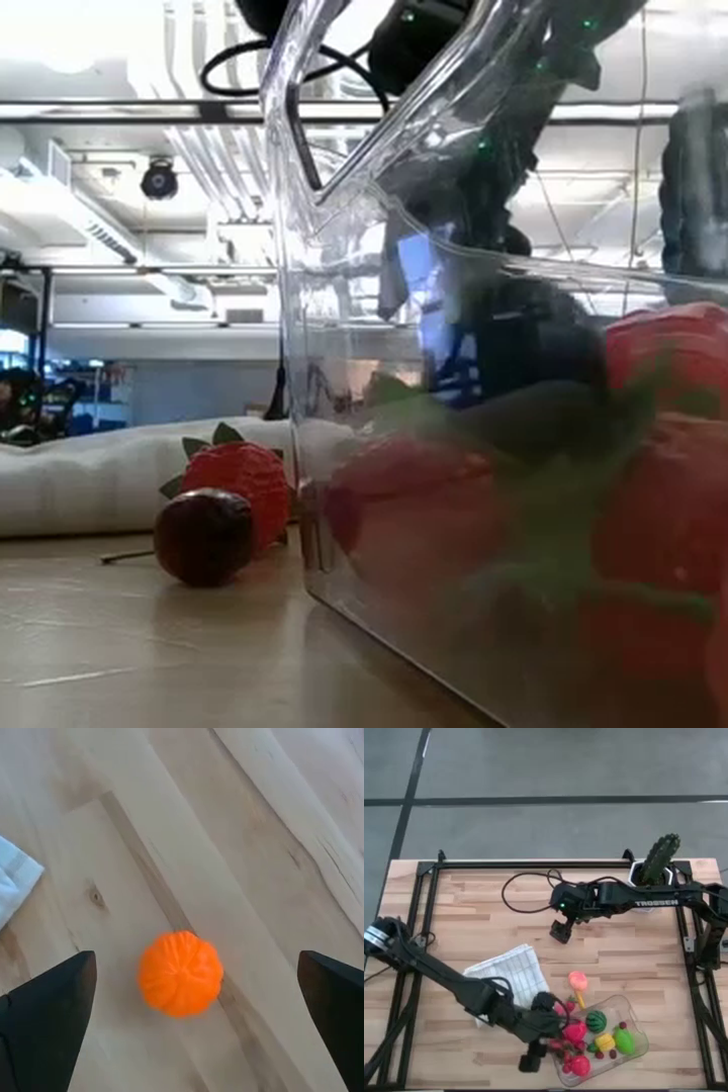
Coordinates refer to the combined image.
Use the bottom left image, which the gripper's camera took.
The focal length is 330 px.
In the end effector's own frame, reaching the orange toy fruit at [179, 974] takes a move of 1 cm to the left, 4 cm down and 6 cm forward.
